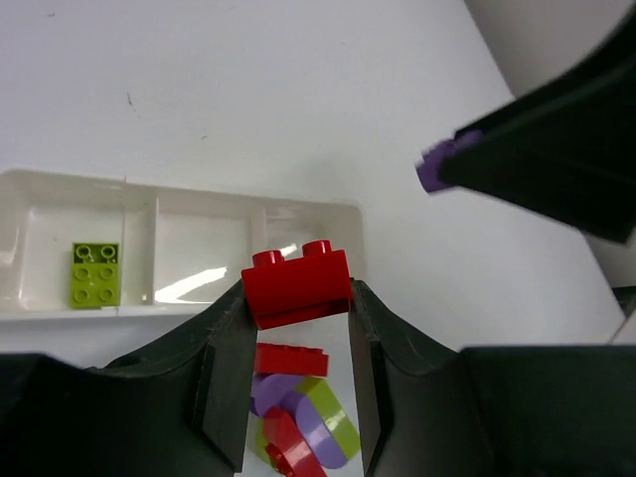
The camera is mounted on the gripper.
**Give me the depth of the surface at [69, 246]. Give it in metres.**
about 0.299 metres

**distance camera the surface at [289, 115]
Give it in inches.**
about 16.6 inches

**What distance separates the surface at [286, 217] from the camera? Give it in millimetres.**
about 370 millimetres

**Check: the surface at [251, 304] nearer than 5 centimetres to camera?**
no

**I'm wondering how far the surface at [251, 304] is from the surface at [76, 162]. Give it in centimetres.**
about 27.6 centimetres

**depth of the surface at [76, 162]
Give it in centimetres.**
about 31.6 centimetres

